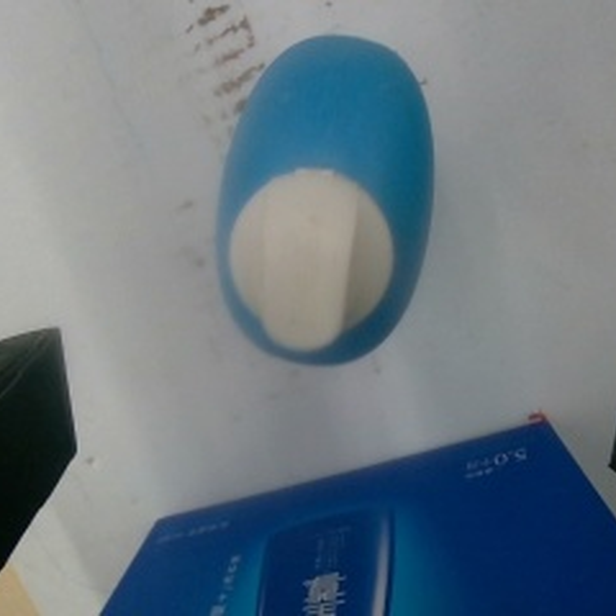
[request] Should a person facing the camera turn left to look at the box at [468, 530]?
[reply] Yes.
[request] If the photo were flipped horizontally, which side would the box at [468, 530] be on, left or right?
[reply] Left.
